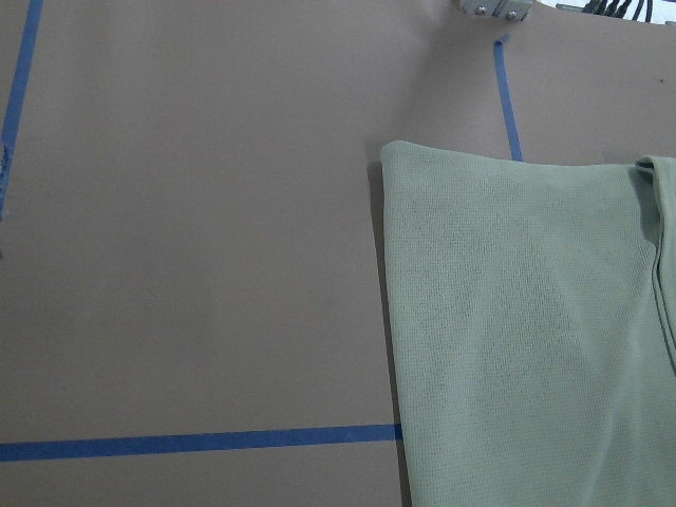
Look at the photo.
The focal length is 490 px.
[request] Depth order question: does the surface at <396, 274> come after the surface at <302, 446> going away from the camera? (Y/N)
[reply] Y.
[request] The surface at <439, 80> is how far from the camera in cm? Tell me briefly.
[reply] It's 43.6 centimeters away.
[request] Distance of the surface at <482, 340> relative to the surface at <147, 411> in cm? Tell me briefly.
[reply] About 23.0 centimeters.
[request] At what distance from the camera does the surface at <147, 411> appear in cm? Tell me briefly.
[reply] Depth: 29.9 centimeters.
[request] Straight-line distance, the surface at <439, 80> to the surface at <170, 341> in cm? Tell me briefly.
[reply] The distance is about 31.3 centimeters.
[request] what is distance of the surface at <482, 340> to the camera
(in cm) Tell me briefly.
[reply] Its depth is about 35.6 centimeters.
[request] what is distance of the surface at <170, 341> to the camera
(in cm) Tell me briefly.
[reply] Roughly 31.5 centimeters.
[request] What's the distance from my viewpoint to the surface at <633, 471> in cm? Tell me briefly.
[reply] I'd say 34.5 centimeters.
